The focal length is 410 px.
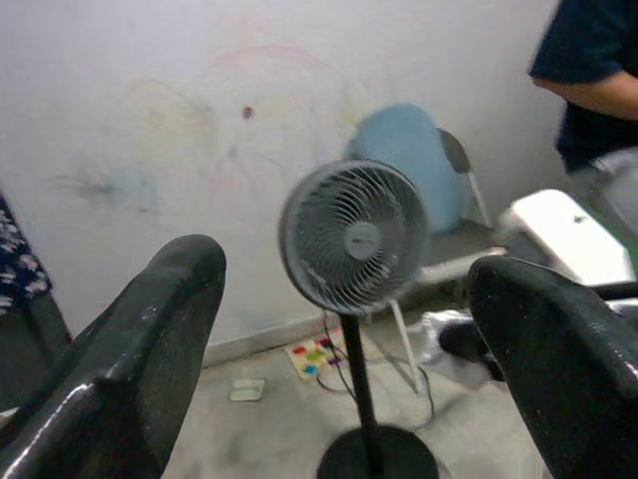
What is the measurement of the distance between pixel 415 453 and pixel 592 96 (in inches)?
35.12

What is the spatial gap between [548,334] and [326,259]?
2.001 feet

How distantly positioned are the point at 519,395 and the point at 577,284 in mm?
26

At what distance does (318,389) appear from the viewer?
4.176ft

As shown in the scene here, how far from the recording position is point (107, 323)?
0.062 m

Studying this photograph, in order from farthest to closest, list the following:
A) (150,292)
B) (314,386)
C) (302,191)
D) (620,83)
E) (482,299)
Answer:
(314,386) > (620,83) > (302,191) > (482,299) > (150,292)

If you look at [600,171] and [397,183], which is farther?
[600,171]

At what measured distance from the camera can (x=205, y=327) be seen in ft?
0.295

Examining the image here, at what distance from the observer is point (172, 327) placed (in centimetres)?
6.8

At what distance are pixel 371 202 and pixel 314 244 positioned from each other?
121 mm

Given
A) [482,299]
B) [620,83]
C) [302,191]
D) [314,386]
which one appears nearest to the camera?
[482,299]

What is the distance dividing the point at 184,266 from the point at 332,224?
59.3cm

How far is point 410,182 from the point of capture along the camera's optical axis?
0.695 m

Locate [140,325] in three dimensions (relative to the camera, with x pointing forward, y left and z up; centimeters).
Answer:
(6.1, 2.7, -1.3)

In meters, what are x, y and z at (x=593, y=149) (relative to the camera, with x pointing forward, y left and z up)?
(0.891, -0.611, 0.204)

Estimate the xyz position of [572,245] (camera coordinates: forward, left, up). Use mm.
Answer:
(168, -106, -2)

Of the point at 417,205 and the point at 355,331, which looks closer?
the point at 417,205

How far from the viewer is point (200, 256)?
0.087m

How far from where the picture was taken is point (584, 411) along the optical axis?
0.209 ft

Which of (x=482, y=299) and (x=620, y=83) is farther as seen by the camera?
(x=620, y=83)

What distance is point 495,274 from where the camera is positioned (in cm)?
9.1

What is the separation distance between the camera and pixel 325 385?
1279 millimetres
